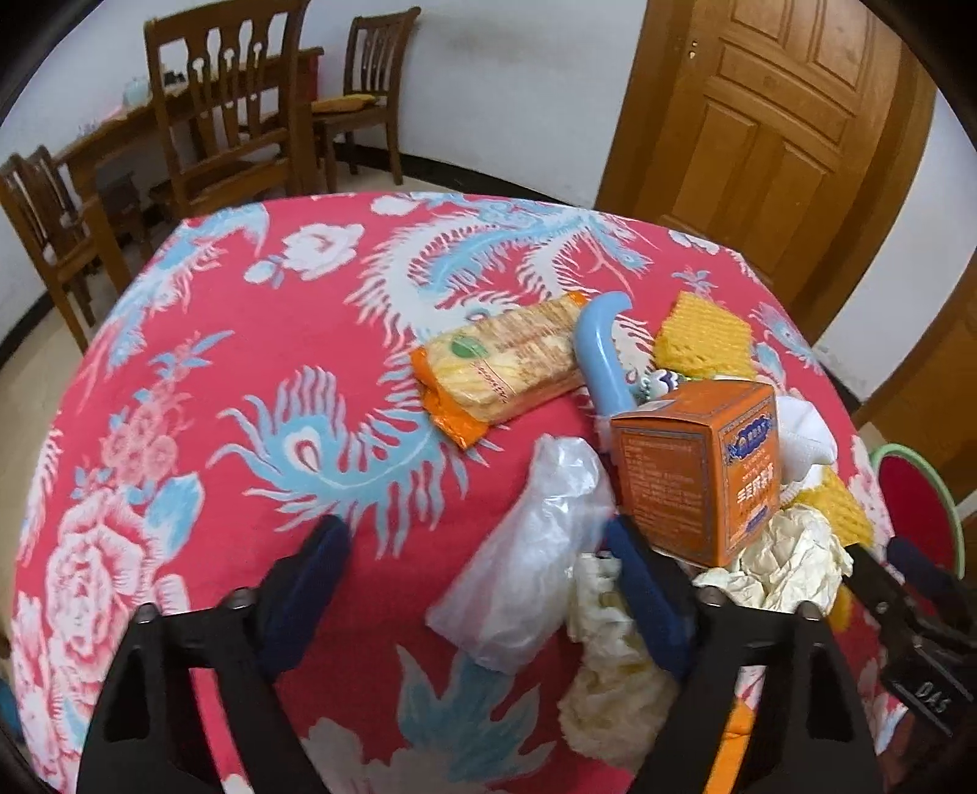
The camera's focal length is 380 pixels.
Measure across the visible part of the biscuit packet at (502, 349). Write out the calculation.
Real span: about 4.3 cm
Edge pixels: (486, 318), (534, 407)
Span in pixels = sqrt((534 - 486)^2 + (407 - 318)^2) = 101 px
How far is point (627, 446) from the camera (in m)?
0.118
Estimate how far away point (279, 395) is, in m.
0.149
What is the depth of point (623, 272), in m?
0.237
